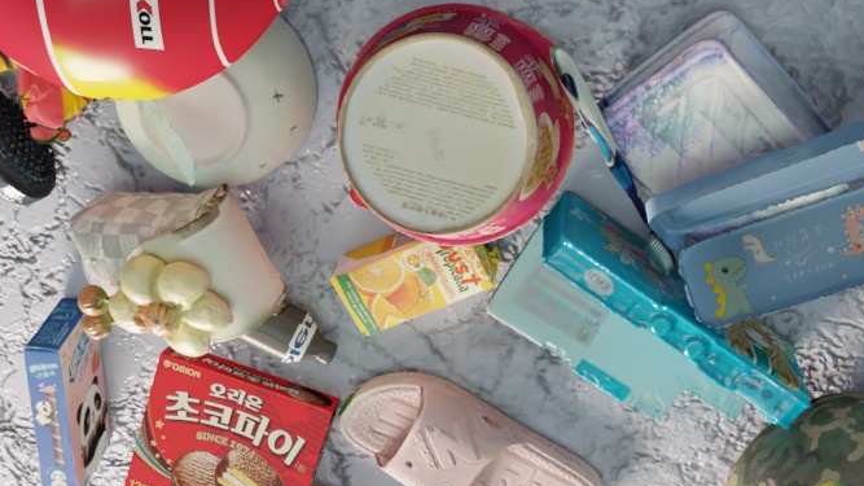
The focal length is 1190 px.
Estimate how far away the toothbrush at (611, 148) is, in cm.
83.8
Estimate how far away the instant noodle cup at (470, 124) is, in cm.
83.6
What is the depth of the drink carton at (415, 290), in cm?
93.4
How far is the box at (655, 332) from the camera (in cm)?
90.6
